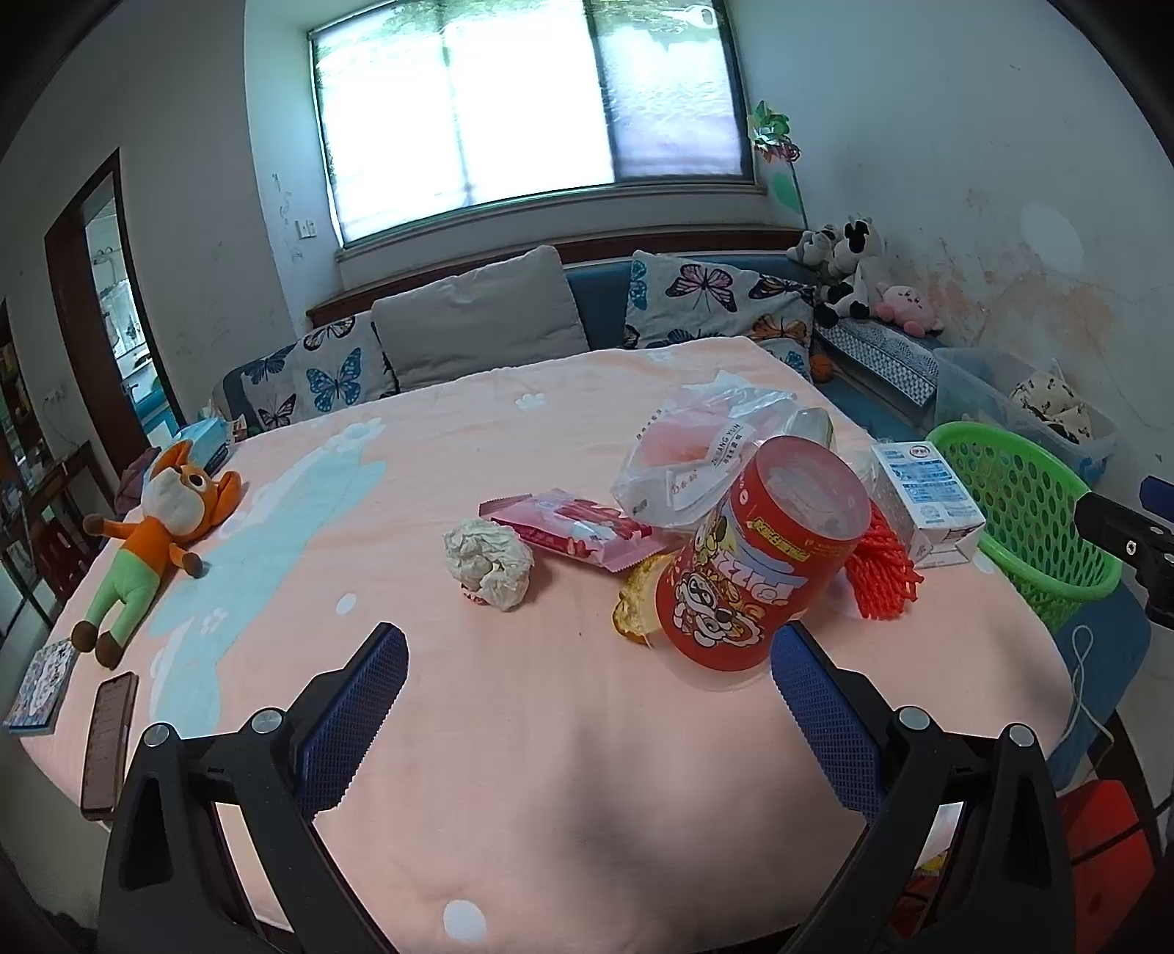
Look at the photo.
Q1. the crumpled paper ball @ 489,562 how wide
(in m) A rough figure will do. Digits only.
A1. 0.06

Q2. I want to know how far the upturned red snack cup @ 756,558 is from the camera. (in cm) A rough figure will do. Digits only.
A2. 16

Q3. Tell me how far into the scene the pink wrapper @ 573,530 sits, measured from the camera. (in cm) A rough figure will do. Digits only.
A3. 29

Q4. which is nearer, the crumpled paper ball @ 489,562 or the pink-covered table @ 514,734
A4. pink-covered table

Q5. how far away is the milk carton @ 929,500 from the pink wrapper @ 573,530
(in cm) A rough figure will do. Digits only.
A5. 25

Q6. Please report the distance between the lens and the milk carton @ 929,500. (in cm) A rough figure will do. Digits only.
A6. 25

